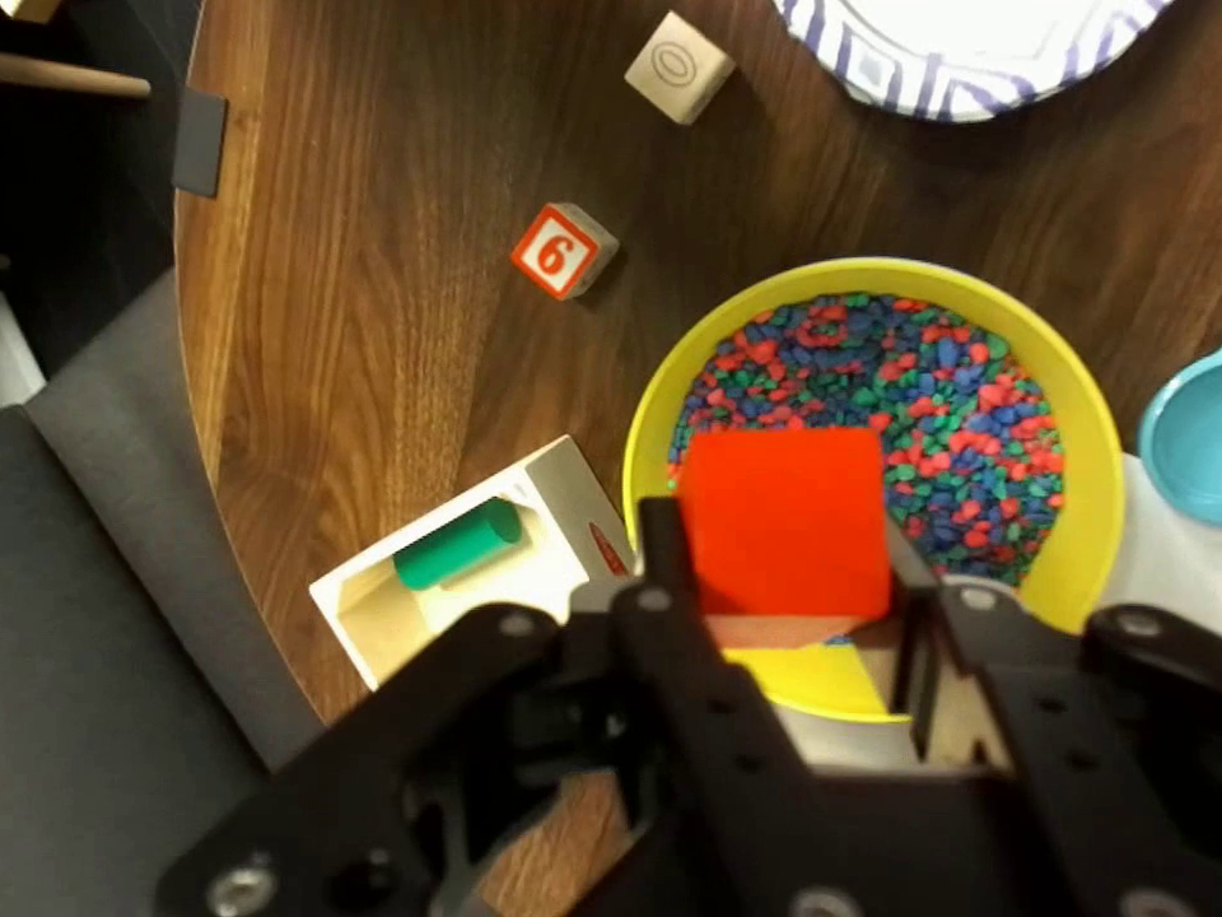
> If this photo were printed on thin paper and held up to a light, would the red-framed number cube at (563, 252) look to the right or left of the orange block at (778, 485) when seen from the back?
right
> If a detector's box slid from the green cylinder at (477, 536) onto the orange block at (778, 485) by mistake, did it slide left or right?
right
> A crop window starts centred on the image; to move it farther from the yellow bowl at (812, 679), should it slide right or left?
left
